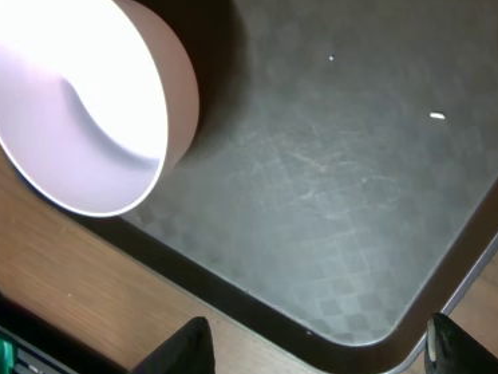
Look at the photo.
How far in front of the end effector tip, along its axis, is the black tray at pixel [331, 215] in inches? Roughly is fine.
Answer: Approximately 6 in.
I'm aiming for the black tray at pixel [331, 215]: left or right from here?
Answer: The answer is right.
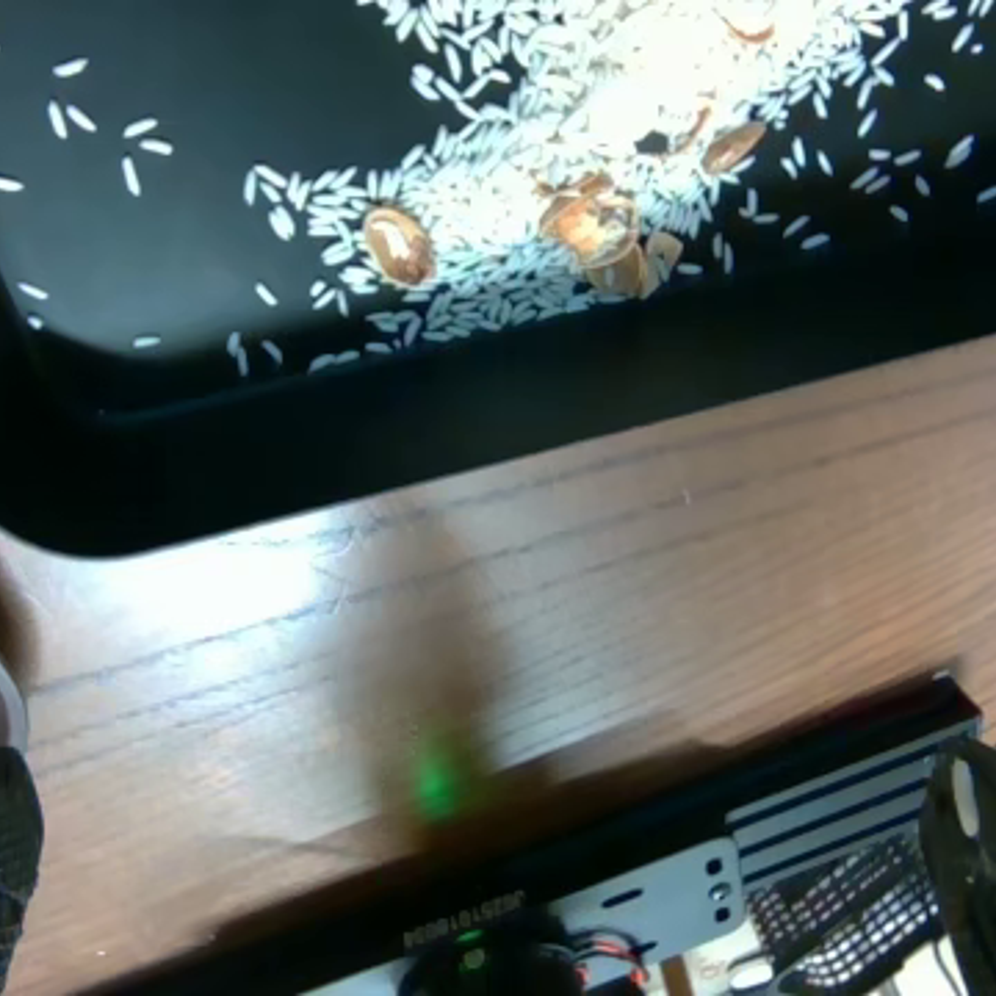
How far in front of the end effector tip, along its axis, is the black tray at pixel [123, 446] in inches? Roughly is fine.
Answer: Approximately 5 in.
I'm aiming for the black tray at pixel [123, 446]: left or right from here?
Answer: The answer is left.
